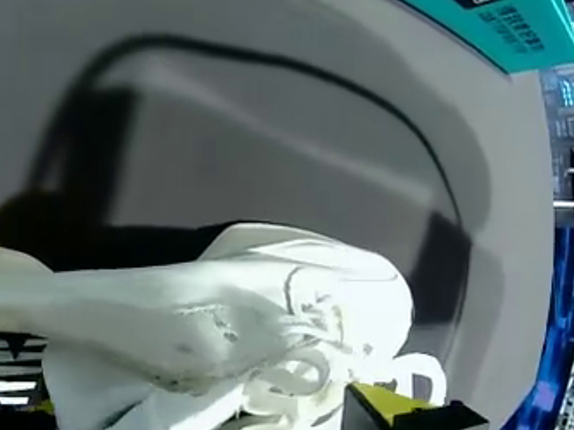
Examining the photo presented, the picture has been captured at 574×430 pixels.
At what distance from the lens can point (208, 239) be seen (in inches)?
7.51

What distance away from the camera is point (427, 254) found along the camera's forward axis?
31.1 cm

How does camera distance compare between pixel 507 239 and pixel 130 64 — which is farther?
pixel 507 239

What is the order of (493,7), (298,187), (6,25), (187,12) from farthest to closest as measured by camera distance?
(493,7), (298,187), (187,12), (6,25)

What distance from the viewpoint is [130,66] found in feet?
0.545

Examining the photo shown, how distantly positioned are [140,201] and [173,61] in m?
0.079

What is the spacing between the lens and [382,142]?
27.5cm

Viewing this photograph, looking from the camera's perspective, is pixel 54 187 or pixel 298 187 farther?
pixel 298 187

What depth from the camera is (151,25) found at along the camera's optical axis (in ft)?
0.564

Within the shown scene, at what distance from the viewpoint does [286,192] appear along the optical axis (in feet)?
0.724

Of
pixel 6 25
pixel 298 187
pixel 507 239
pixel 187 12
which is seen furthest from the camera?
pixel 507 239

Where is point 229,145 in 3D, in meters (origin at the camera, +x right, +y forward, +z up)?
(-0.031, 0.199, 0.039)

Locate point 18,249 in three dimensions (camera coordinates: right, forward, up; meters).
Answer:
(-0.122, 0.134, -0.013)

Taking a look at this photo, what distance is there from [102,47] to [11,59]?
4.8 cm

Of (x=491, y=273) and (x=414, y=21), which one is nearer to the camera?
(x=414, y=21)

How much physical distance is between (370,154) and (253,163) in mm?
101

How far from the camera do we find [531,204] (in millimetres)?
509

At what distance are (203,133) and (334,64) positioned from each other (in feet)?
0.387

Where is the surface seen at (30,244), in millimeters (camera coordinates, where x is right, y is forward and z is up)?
(-116, 137, -11)

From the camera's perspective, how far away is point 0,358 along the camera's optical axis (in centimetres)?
9.7

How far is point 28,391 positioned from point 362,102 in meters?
0.269

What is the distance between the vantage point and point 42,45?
138 millimetres

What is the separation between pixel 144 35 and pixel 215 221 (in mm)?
111
